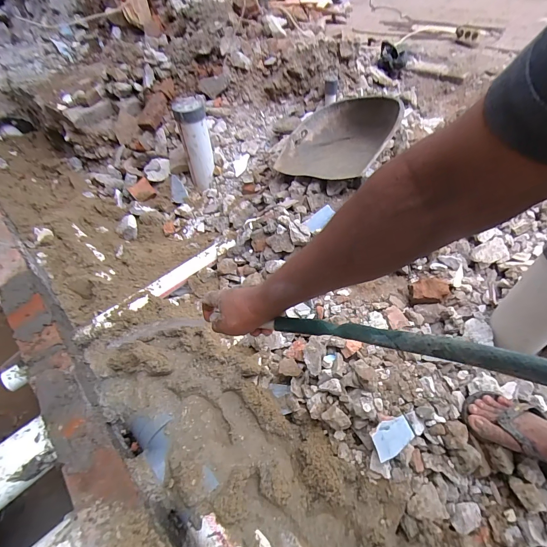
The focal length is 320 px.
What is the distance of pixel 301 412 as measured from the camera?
712 millimetres

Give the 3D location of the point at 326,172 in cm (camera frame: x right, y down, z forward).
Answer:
(17.7, -33.7, 104.4)

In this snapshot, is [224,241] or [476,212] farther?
[224,241]

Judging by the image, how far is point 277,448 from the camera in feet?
2.245

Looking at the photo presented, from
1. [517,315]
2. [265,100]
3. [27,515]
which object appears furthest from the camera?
[265,100]

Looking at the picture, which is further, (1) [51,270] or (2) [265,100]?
(2) [265,100]

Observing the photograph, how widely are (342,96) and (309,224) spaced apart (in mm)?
851

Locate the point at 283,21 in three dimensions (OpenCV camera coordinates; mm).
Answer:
(50, -1289, 1581)

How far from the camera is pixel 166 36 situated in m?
1.734

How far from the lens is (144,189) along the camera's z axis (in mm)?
1465

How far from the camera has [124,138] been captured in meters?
1.588

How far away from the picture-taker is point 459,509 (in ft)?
1.945

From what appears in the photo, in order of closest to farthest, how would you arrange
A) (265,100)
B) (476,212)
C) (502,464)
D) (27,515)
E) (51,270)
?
(476,212)
(502,464)
(27,515)
(51,270)
(265,100)

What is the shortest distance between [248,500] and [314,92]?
155.3 centimetres

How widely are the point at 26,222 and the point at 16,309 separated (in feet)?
2.172

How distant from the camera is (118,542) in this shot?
0.535 m

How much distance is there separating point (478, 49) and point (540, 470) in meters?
1.947

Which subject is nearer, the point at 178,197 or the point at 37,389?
the point at 37,389

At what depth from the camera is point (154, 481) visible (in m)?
0.639

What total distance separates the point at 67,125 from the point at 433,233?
1858 mm

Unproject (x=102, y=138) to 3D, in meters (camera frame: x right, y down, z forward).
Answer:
(-0.874, -0.692, 1.592)

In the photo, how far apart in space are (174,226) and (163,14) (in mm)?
1327

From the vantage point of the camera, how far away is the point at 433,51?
5.409ft
